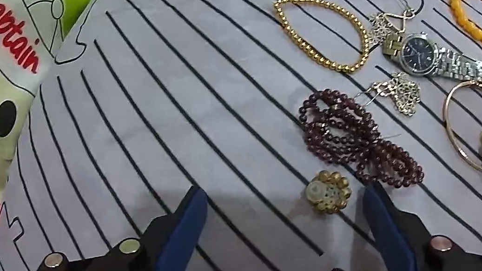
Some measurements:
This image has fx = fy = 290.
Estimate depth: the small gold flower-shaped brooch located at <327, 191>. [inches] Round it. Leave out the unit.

5

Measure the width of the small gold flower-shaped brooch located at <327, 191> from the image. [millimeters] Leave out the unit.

18

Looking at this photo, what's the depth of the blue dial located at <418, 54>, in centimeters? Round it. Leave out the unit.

15

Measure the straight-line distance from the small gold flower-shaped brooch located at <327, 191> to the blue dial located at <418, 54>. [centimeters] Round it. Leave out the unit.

9

